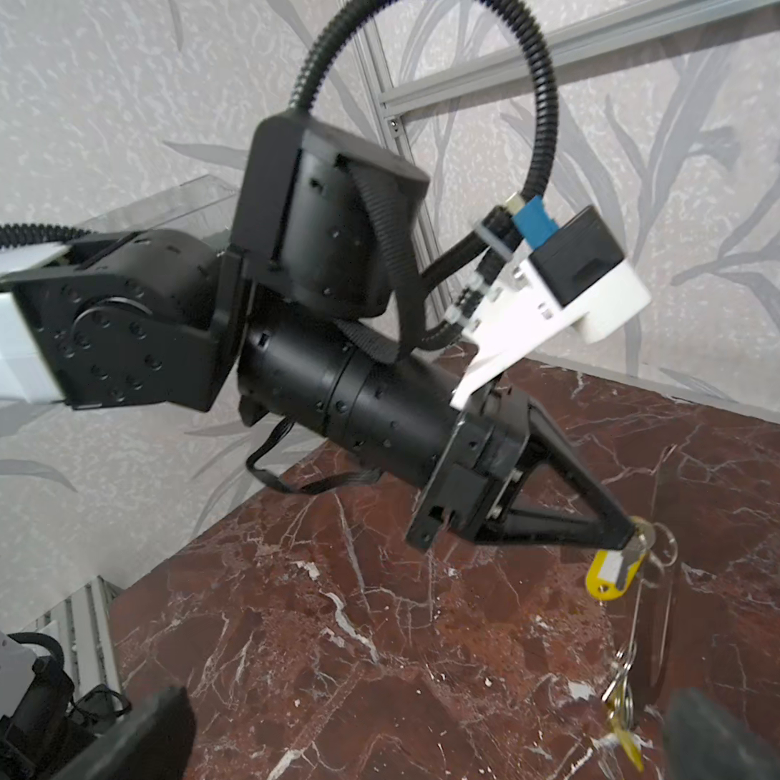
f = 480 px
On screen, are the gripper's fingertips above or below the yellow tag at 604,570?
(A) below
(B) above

A

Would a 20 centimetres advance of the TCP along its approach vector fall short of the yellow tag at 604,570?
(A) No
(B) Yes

A

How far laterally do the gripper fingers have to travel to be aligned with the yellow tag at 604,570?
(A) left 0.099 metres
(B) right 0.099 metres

B

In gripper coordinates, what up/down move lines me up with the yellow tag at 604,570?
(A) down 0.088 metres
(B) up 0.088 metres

A

